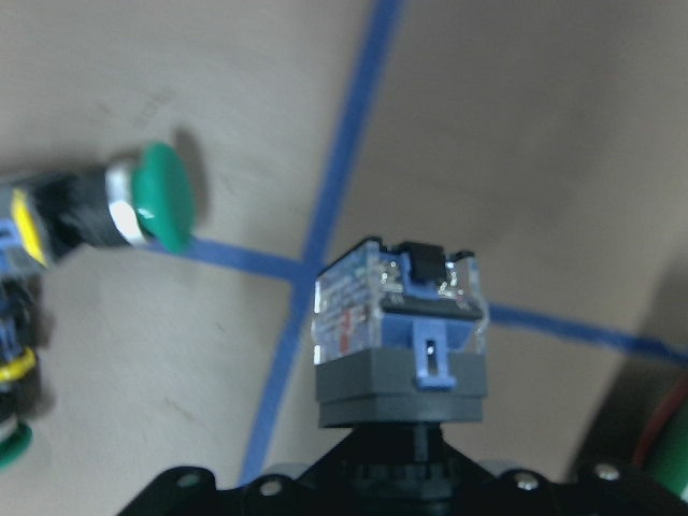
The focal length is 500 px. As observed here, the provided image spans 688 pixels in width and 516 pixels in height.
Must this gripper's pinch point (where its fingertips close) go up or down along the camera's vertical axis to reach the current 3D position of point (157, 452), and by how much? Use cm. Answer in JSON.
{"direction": "down", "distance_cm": 3.0}

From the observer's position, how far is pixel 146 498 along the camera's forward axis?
0.102 meters

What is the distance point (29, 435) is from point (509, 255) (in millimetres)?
216

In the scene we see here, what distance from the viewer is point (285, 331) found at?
0.216 m

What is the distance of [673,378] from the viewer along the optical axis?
0.243 meters

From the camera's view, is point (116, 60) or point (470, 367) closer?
point (470, 367)

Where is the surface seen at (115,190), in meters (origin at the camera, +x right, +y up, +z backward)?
(-0.074, 0.022, -0.159)

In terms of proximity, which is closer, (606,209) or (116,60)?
(116,60)

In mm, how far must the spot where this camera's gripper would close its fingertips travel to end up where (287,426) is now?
84

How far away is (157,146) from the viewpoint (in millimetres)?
163

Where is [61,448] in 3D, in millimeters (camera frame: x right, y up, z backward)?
(-127, -84, -221)

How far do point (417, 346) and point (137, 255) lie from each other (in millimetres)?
134

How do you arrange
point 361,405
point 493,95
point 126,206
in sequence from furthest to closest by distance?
point 493,95 > point 126,206 > point 361,405

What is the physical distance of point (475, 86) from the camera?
191 mm

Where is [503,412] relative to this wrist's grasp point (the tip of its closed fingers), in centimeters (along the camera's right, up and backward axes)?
(6.3, -1.6, -8.1)

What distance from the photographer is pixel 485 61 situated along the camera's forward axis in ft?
0.619

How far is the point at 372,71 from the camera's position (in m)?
0.185

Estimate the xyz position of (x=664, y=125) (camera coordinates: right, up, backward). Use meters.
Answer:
(0.132, 0.056, -0.206)

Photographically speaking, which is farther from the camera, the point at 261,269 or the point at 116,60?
the point at 261,269

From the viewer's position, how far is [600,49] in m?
0.192

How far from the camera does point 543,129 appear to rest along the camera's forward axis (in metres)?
0.200

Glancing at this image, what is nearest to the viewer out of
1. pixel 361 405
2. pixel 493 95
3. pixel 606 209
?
pixel 361 405

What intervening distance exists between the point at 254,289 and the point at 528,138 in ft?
0.418

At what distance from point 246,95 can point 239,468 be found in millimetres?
168

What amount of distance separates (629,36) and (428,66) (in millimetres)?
80

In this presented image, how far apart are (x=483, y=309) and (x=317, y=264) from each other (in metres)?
0.101

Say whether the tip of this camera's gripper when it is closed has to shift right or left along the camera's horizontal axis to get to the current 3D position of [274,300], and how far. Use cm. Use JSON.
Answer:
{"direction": "left", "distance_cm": 4.3}
